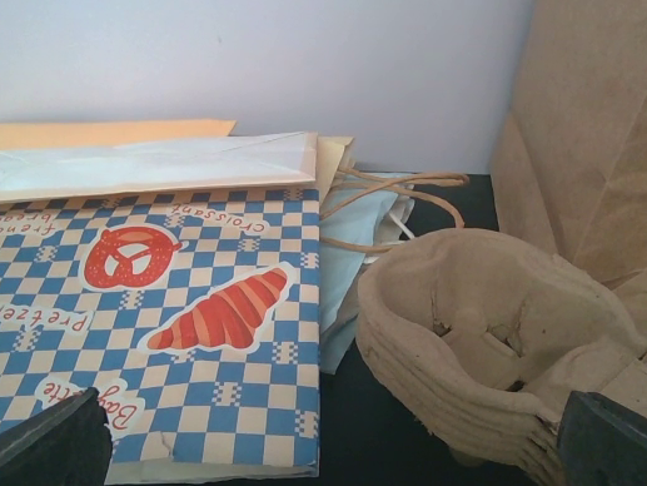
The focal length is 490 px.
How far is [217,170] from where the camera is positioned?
0.947 feet

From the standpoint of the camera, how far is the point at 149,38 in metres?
0.427

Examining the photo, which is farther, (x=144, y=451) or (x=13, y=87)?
(x=13, y=87)

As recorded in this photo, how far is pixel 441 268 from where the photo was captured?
0.809ft

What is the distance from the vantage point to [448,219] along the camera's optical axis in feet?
1.330

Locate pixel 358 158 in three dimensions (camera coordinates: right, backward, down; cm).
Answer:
(3.5, -49.6, -8.5)

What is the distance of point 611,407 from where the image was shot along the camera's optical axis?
8.3 centimetres

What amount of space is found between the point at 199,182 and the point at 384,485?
0.181 m

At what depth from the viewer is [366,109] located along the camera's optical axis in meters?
0.466

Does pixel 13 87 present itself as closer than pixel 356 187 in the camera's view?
No

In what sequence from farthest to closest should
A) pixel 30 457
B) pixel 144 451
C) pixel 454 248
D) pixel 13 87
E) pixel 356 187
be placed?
pixel 13 87 > pixel 356 187 > pixel 454 248 > pixel 144 451 > pixel 30 457

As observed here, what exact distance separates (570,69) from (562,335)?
0.160m

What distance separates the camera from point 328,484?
0.713 ft

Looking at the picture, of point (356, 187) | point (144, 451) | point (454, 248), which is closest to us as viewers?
point (144, 451)

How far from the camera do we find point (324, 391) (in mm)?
258

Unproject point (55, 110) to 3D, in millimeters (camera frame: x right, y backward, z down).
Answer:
(-256, -465, -126)

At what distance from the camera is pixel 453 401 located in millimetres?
179

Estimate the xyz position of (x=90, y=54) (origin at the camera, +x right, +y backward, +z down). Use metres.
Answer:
(-0.208, -0.434, -0.168)

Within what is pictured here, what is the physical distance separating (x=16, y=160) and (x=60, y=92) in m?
0.147

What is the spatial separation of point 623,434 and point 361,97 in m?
0.419

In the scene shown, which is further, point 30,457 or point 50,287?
point 50,287

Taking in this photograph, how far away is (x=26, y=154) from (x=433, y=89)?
34.6 cm

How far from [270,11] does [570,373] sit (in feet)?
1.195
